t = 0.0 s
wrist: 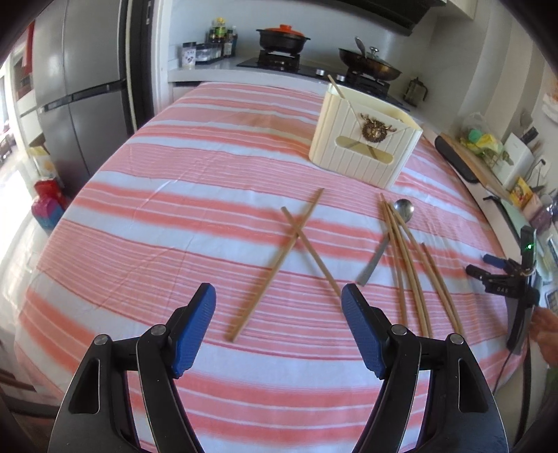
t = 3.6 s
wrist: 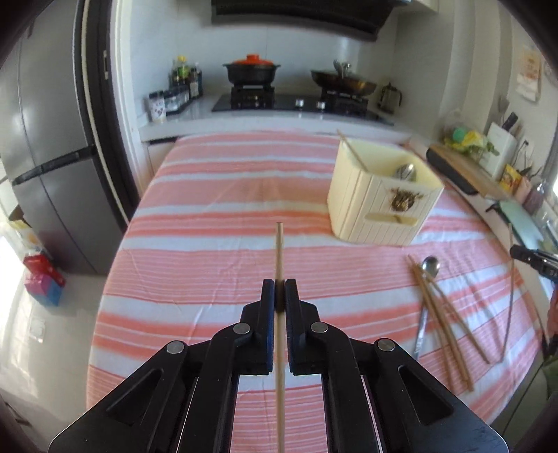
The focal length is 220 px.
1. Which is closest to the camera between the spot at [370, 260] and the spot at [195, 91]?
spot at [370, 260]
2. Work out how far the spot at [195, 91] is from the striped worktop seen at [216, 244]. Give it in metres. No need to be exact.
0.97
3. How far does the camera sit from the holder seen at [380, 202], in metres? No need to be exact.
0.27
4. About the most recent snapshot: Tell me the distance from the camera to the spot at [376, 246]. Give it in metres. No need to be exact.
0.33
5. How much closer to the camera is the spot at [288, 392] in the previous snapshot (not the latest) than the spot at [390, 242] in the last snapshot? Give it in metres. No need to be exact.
0.19
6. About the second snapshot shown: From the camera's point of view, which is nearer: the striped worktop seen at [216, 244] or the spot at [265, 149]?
striped worktop seen at [216, 244]
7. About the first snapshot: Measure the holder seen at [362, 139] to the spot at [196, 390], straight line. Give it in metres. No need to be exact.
0.36
